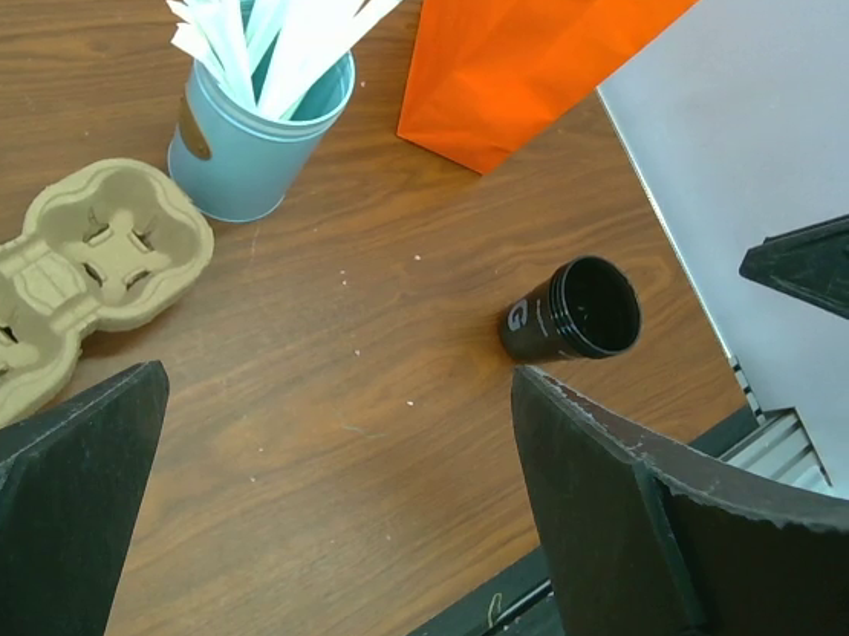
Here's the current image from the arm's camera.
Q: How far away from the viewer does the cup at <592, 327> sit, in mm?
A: 551 mm.
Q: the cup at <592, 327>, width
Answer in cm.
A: I'd say 11.6 cm.
